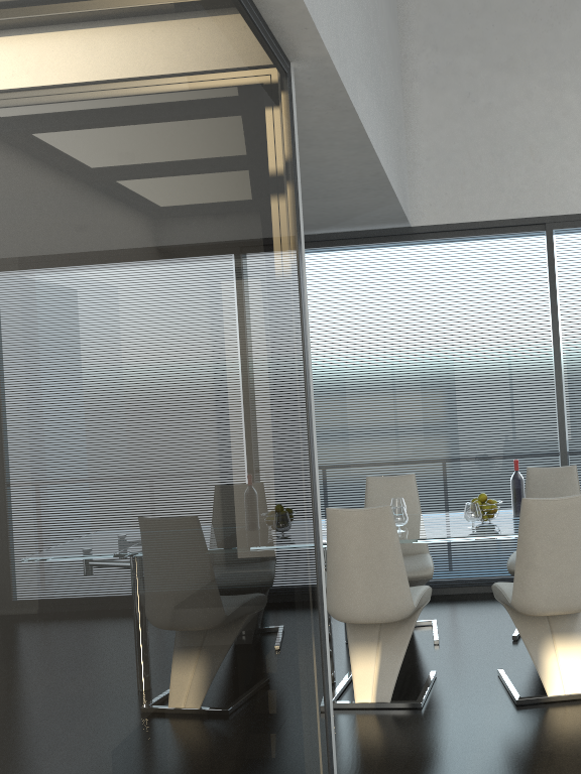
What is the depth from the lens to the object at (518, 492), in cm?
509.1
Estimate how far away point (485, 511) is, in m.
4.917
